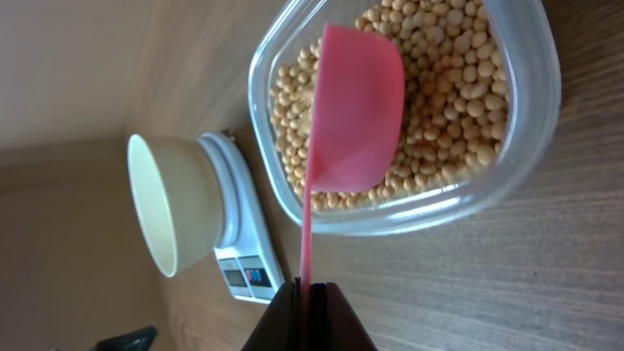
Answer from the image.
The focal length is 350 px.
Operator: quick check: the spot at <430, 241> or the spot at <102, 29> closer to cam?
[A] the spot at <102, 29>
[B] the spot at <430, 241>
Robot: [B] the spot at <430, 241>
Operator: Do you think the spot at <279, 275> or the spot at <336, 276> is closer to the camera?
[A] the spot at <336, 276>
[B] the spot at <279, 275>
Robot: [A] the spot at <336, 276>
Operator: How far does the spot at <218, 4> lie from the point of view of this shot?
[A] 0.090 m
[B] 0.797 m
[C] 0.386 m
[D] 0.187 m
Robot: [C] 0.386 m
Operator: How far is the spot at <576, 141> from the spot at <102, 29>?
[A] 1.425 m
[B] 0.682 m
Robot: [B] 0.682 m
